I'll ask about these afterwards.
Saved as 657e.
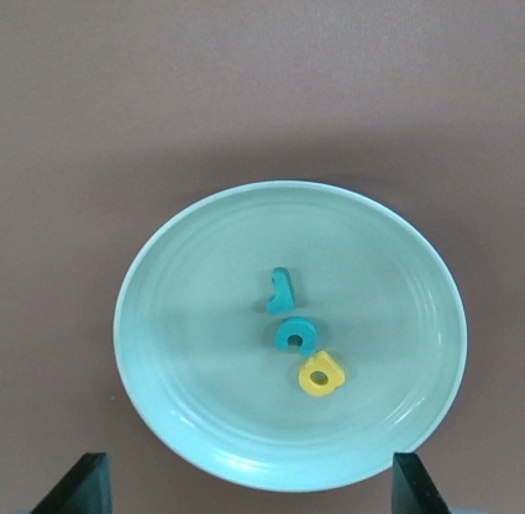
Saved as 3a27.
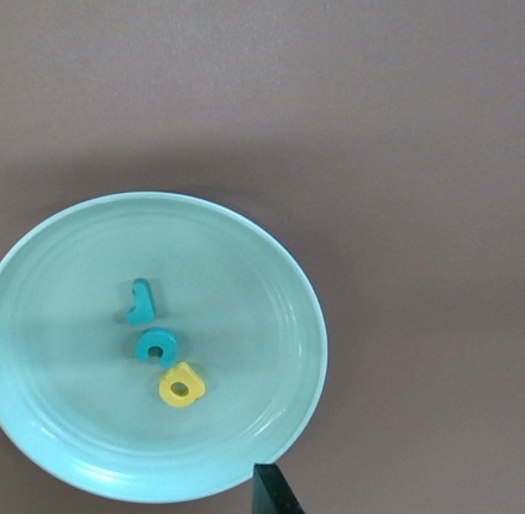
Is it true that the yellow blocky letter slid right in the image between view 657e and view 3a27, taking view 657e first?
No

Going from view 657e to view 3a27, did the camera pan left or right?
Right

